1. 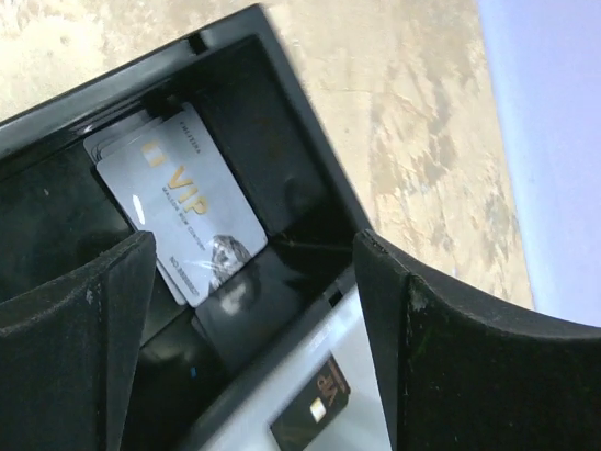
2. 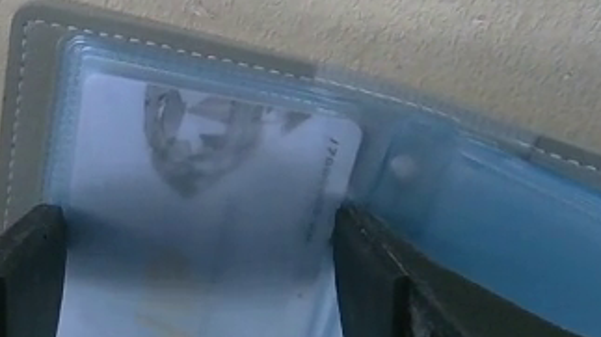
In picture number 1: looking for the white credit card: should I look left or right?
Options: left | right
left
